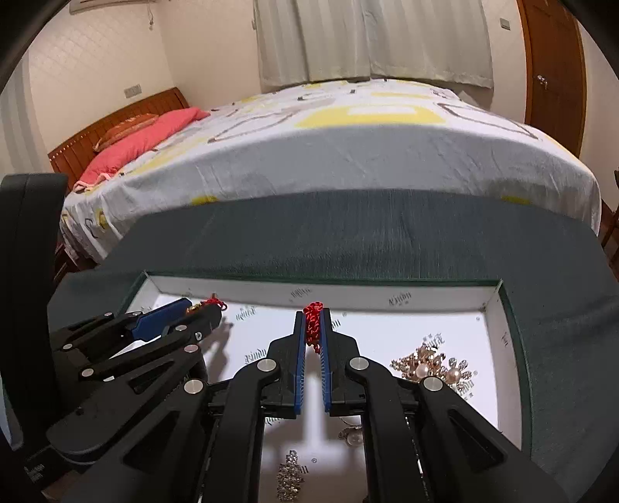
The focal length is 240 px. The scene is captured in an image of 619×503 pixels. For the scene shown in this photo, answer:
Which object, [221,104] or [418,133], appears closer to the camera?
[418,133]

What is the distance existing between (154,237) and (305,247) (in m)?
0.290

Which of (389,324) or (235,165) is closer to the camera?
(389,324)

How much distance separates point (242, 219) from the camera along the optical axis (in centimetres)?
33.3

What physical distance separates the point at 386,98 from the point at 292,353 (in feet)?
2.239

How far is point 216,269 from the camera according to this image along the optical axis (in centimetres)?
26.5

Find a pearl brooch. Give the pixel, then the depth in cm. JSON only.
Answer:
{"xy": [429, 366], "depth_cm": 13.2}

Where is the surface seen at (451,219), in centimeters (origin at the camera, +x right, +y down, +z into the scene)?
(17.0, -5.0, 25.3)

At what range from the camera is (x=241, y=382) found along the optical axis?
6.8 centimetres

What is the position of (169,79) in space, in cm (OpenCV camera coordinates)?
(-128.1, -160.4, 135.3)

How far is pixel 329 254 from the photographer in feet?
0.812

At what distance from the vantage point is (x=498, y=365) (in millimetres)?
112

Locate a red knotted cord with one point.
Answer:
(313, 323)

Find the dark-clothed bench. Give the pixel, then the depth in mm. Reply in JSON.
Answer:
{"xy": [386, 236], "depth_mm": 250}

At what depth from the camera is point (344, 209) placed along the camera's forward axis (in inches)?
11.84

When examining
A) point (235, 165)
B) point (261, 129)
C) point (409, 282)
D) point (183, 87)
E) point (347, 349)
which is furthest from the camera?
point (183, 87)

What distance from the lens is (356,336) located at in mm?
160

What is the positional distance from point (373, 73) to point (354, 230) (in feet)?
5.045

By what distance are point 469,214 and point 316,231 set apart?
0.199 m

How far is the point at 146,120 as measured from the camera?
959mm
